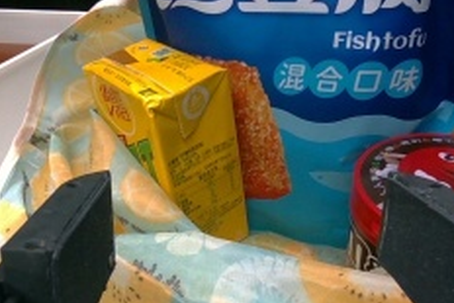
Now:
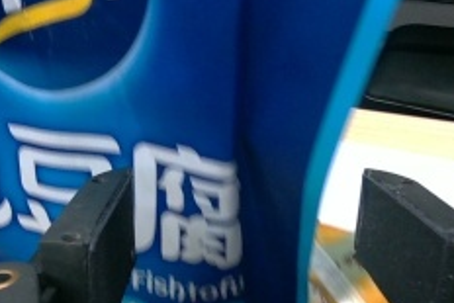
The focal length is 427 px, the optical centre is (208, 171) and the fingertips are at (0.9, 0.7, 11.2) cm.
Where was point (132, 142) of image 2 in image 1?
out of view
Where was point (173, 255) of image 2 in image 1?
[373, 8]
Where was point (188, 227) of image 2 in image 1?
out of view
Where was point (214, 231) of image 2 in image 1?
out of view
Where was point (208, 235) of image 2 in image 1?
out of view
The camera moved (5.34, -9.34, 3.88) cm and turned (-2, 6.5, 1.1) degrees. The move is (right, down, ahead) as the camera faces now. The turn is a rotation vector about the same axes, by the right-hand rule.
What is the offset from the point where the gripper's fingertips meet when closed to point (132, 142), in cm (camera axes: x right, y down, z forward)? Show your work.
Same point in image 1: out of view, so can't triangulate
Estimated depth ≈ 11.8 cm
Right of the camera = (x − centre x) × depth ÷ focal length = (132 − 208) × 11.8 ÷ 427 = -2.1 cm
Down from the camera = (y − centre y) × depth ÷ focal length = (142 − 171) × 11.8 ÷ 427 = -0.8 cm
Offset = (right, down, depth) − fingertips = (-2.1, -0.8, 11.8) − (0.9, 0.7, 11.2) = (-3.0, -1.5, 0.6) cm
Is that point where the fingertips would close? maybe
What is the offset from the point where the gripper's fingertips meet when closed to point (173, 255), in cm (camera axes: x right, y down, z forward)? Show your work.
Same point in image 1: (373, 8)
Lens distortion: small
With the camera's turn undone = (373, 8) rotated by (2, -6.5, -1.1) degrees = (318, -6)
Shift in y = -6 − 255 = -261 px
Pixels from centre = -6 − 171 = -177 px
Depth = (focal length × move down − pixels from centre × move ahead) ÷ shift = (427 × (-9.34) − (-177) × 3.88) ÷ (-261) = (-3988.18 − (-686.76)) ÷ (-261) = -3301.42 ÷ (-261) = 12.6 cm
Right of the camera = (x − centre x) × depth ÷ focal length = (173 − 208) × 12.6 ÷ 427 = -1.0 cm
Down from the camera = (y − centre y) × depth ÷ focal length = (255 − 171) × 12.6 ÷ 427 = 2.5 cm
Offset = (right, down, depth) − fingertips = (-1.0, 2.5, 12.6) − (0.9, 0.7, 11.2) = (-1.9, 1.8, 1.4) cm
Is that point where the fingertips would close? no
